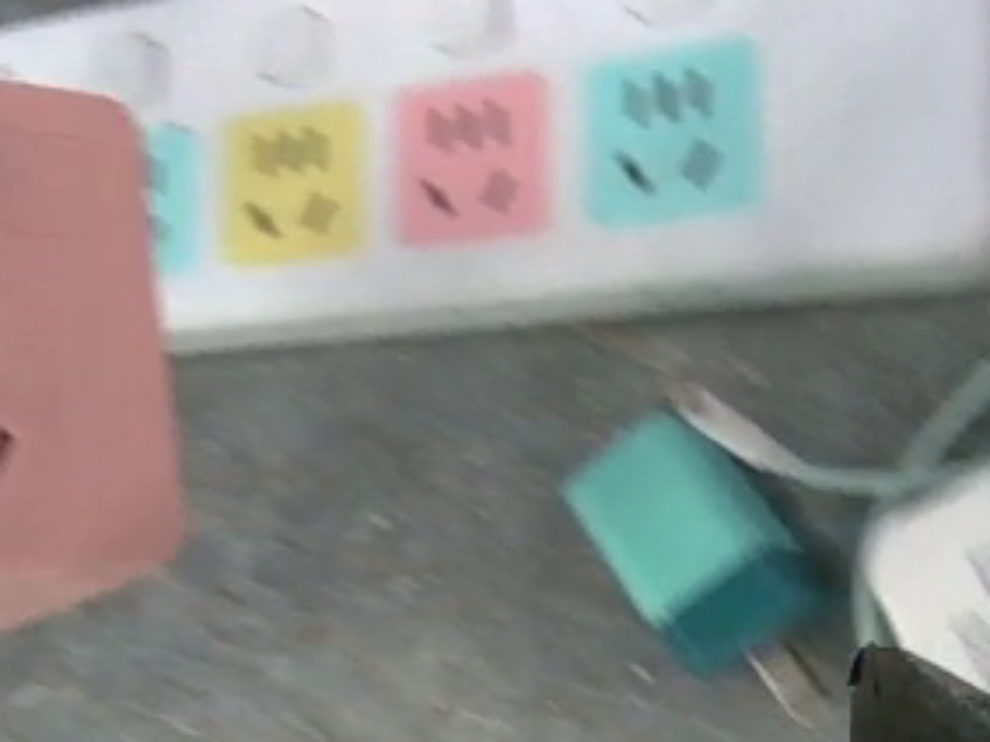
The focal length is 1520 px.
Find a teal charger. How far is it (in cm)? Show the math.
Position in the image: (701, 547)
Edges: (617, 442), (768, 643)
Size in the image = √((768 − 617)² + (643 − 442)²) = 251 px
Real size ≈ 4.6 cm
Depth = focal length × real size ÷ size in the image = 1520 × 4.6 ÷ 251 = 27.9 cm
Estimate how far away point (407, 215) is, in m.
0.315
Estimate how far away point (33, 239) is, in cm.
17.3
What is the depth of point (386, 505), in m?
0.346
